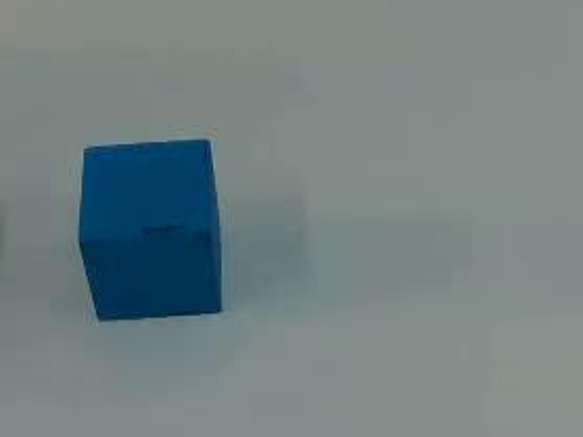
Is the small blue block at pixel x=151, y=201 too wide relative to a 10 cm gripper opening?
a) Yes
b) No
b)
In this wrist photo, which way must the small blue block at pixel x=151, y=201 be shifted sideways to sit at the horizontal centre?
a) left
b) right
b)
